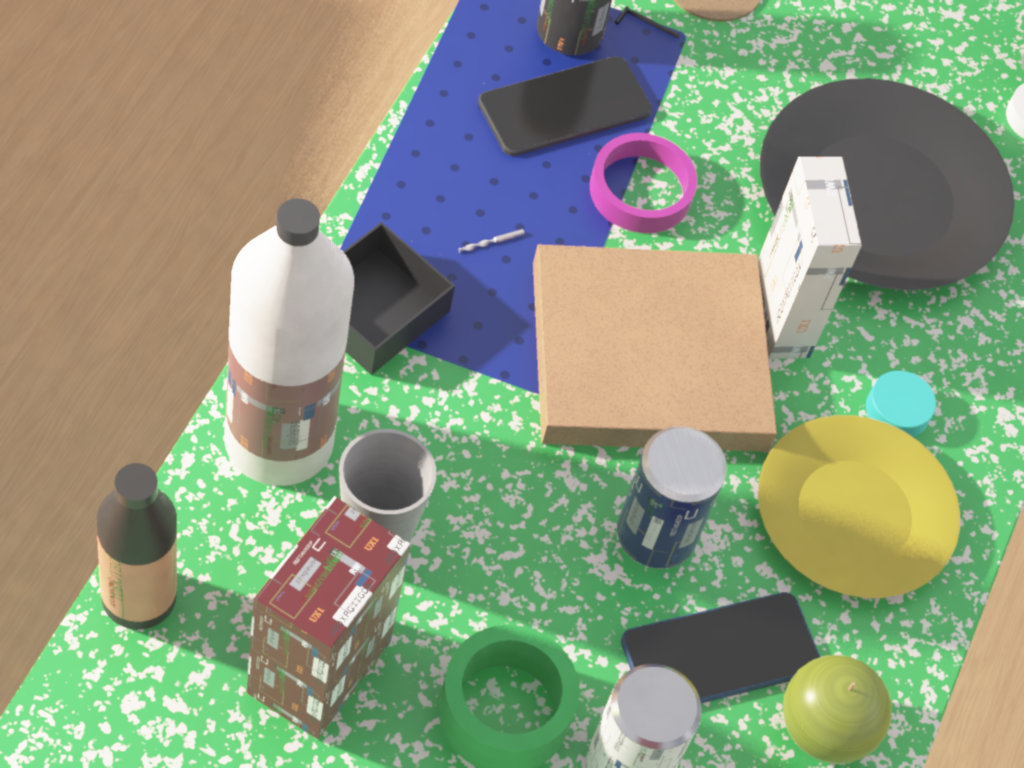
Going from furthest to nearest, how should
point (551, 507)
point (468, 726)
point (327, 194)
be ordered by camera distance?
point (327, 194), point (551, 507), point (468, 726)

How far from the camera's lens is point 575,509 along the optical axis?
1835 mm

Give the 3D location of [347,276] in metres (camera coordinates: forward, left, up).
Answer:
(1.632, 0.118, 0.077)

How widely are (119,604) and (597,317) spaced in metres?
0.47

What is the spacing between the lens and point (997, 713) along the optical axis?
2674mm

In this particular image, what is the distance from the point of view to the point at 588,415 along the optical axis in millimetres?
1846

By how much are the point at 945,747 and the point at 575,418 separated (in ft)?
3.28

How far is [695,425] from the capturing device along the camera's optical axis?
1.85 m

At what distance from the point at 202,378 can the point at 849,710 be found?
1272 mm

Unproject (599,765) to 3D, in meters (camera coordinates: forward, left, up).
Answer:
(1.679, -0.065, -0.283)

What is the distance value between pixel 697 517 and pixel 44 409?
1.20m

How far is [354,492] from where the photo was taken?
5.787ft

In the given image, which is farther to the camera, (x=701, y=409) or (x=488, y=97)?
(x=488, y=97)

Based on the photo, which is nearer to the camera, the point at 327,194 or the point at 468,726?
the point at 468,726

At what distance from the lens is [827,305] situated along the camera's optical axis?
73.59 inches

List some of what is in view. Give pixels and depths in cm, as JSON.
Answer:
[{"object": "hex key", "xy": [646, 20], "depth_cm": 210.9}, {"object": "plate", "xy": [900, 178], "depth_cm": 205.1}]

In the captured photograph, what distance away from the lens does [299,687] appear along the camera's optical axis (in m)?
1.65

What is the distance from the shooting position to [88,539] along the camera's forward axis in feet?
8.65
